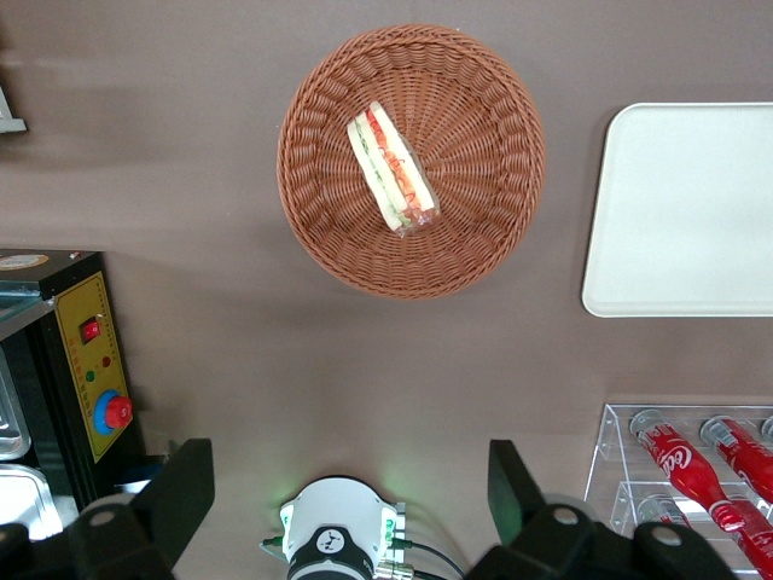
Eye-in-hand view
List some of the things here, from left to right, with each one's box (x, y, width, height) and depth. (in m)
black and yellow machine: [0, 249, 147, 289]; 0.559 m
round wicker basket: [278, 25, 267, 273]; 0.534 m
wrapped sandwich: [348, 102, 92, 135]; 0.457 m
white rectangular tray: [582, 103, 191, 214]; 0.584 m
clear plastic bin: [585, 405, 188, 174]; 0.735 m
red cola bottle: [630, 410, 114, 122]; 0.580 m
red cola bottle: [701, 416, 72, 87]; 0.623 m

